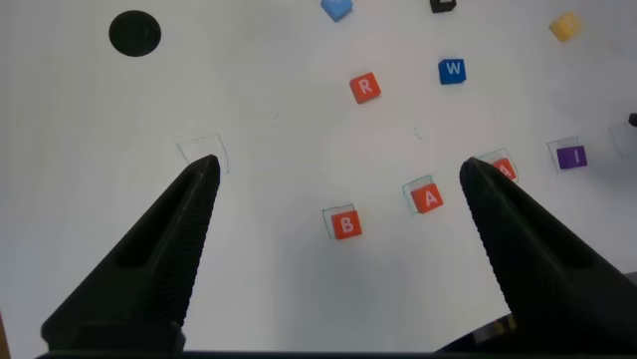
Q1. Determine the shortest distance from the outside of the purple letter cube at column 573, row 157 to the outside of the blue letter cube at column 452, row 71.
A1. 0.171 metres.

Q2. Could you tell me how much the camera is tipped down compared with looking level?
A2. 78 deg.

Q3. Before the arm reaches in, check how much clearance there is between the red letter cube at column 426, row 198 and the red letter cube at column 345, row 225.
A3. 0.079 metres.

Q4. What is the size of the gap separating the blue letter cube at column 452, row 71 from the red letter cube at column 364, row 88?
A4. 0.093 metres.

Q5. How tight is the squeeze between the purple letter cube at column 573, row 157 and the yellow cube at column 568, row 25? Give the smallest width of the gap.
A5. 0.160 metres.

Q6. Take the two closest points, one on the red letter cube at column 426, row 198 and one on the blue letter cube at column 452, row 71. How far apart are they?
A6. 0.138 metres.

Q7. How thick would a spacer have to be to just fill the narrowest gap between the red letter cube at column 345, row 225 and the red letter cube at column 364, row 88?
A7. 0.135 metres.

